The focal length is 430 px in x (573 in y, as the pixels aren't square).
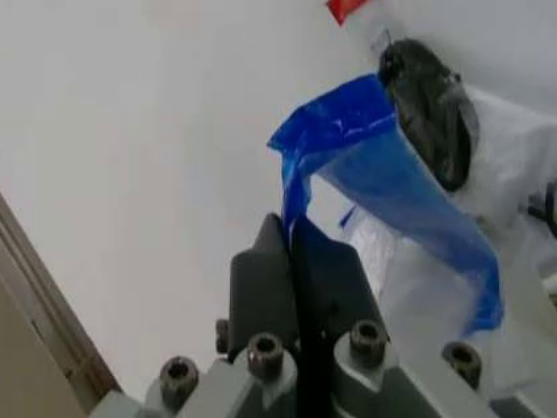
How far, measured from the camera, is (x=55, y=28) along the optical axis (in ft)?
2.080

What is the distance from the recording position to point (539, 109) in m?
0.402

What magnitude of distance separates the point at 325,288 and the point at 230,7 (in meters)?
0.453

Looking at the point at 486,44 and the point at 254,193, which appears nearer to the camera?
the point at 486,44

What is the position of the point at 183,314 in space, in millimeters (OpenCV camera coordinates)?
(-165, 137, 722)

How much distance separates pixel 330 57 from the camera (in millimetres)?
483

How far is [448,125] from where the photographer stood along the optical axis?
0.409 m

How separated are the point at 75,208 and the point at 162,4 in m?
0.357

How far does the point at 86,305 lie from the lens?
2.745 feet

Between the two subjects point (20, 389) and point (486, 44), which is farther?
point (20, 389)

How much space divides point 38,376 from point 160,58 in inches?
68.60

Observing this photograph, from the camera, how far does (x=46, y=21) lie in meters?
0.638

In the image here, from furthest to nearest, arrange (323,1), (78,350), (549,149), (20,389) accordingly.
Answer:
(78,350)
(20,389)
(323,1)
(549,149)

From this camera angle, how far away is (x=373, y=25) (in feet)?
1.488

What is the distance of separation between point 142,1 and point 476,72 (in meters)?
0.407

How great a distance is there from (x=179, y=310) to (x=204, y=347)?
6.4 centimetres

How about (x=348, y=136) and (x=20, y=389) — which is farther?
(x=20, y=389)

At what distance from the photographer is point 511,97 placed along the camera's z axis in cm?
41.7

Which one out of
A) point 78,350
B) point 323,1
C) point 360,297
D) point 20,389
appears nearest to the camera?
point 360,297

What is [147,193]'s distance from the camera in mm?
667

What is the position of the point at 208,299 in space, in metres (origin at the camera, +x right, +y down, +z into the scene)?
(-0.115, 0.110, 0.686)

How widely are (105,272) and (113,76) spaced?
295mm

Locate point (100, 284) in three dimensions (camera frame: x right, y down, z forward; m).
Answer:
(-0.344, 0.109, 0.793)
